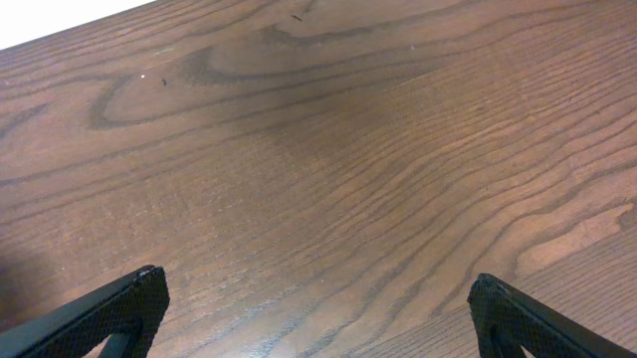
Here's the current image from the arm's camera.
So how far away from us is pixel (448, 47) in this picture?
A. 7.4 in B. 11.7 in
B. 11.7 in
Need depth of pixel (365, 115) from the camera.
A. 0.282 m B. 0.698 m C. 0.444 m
A. 0.282 m
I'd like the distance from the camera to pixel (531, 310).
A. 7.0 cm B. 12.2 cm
A. 7.0 cm
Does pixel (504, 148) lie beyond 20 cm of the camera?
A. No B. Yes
B. Yes
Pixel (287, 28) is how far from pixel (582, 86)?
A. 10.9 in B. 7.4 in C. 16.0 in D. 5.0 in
A. 10.9 in
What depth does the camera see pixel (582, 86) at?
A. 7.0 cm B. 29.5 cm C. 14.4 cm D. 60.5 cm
B. 29.5 cm
